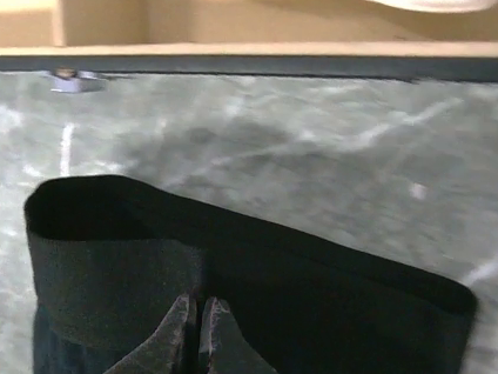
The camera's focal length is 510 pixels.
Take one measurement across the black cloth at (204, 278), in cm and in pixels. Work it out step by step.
Actual size ≈ 16.6 cm
Endpoints: (34, 285), (424, 271)
Size in pixels = √((424 - 34)² + (285 - 271)²) = 390 px
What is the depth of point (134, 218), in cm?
22.5
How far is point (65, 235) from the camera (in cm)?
23.1
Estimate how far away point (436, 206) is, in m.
0.170
